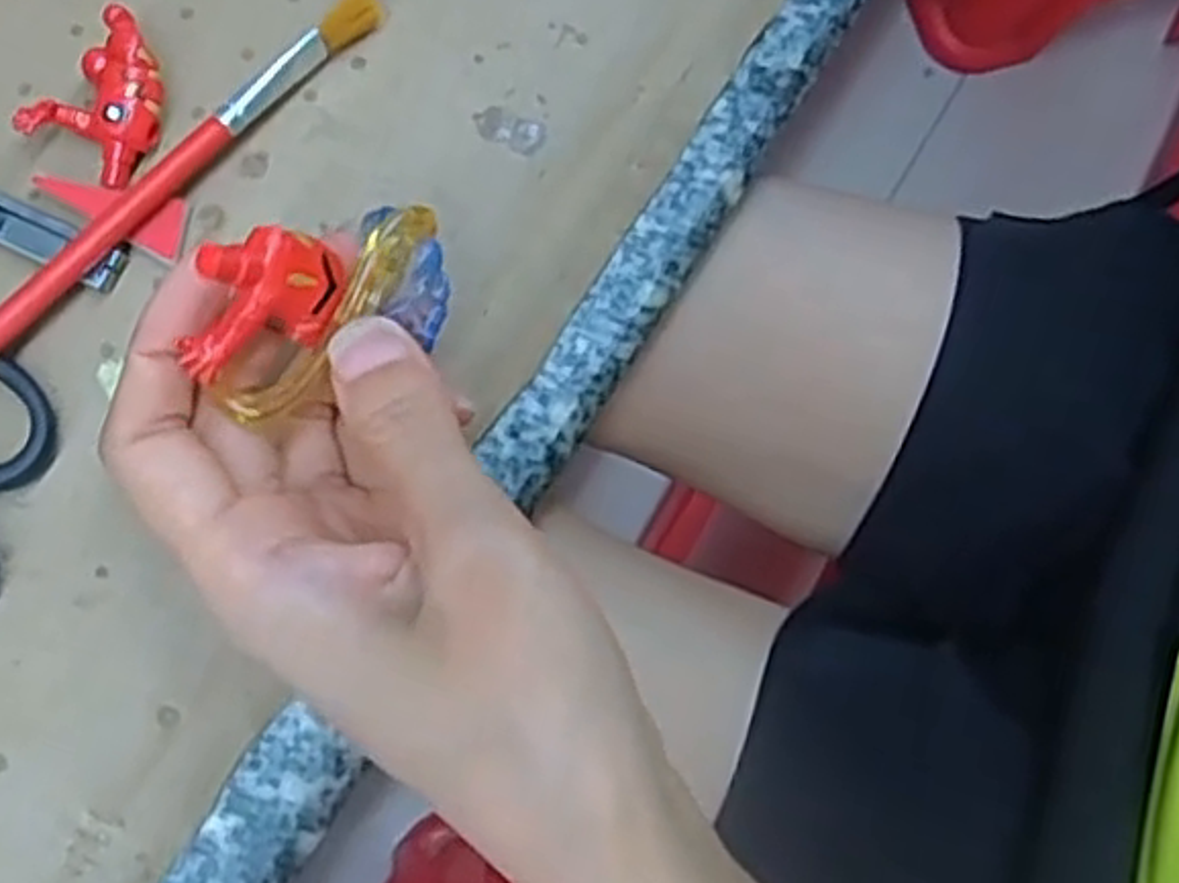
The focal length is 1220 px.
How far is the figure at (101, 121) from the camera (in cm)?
29.8
